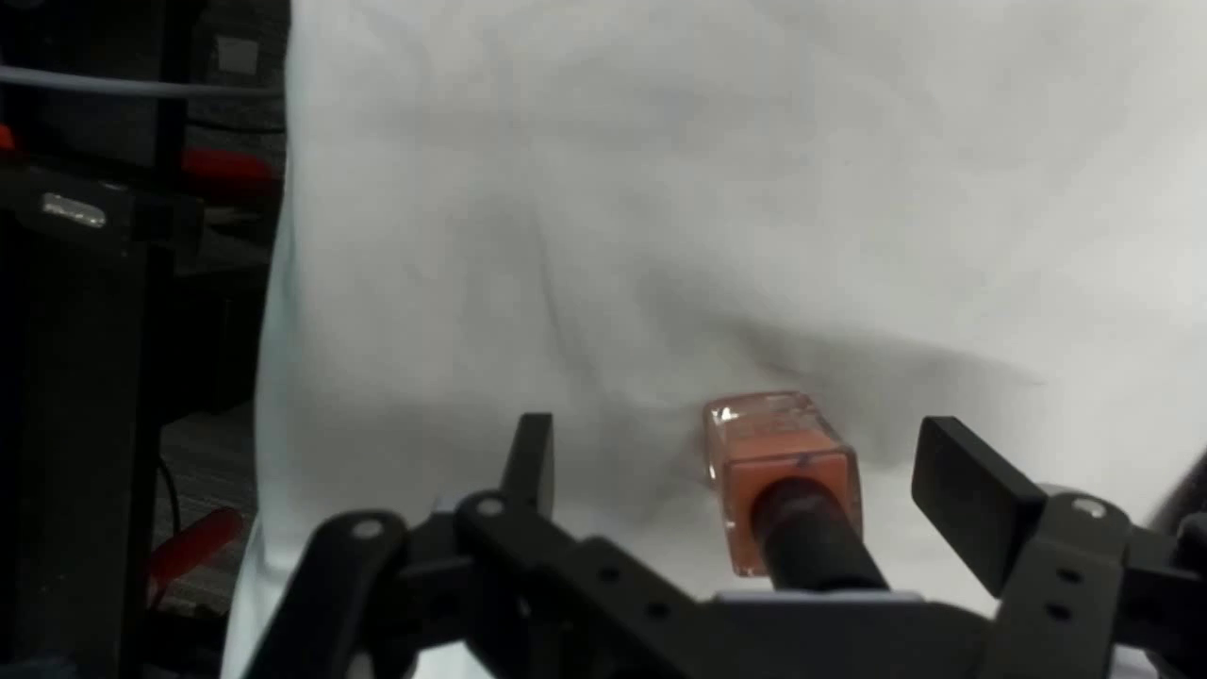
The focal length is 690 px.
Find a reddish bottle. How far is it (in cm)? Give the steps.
Location: (773, 441)
Edge pixels: (718, 493), (854, 457)
Size in pixels = √((854 - 718)² + (493 - 457)²) = 141 px
Real size ≈ 3.1 cm
Depth = focal length × real size / size in pixels = 690 × 3.1 / 141 = 15.2 cm
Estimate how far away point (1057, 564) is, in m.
0.09
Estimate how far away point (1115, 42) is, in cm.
15.5
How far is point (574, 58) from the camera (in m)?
0.16
